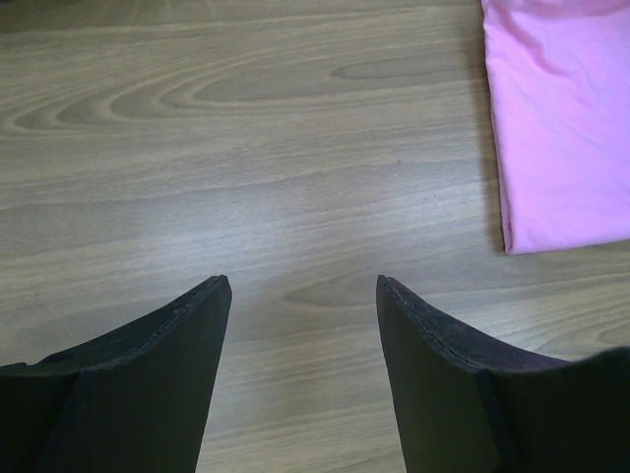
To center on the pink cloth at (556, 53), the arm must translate right.
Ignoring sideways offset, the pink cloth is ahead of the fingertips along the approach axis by 7.5 in.
